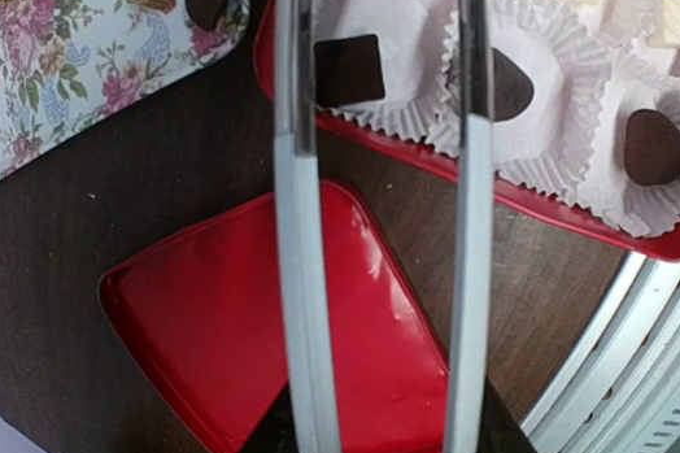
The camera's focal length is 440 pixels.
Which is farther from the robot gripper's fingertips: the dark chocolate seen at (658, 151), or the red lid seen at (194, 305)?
The red lid.
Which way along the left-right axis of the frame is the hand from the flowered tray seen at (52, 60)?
Right.
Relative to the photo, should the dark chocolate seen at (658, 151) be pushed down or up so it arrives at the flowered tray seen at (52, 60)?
Up.
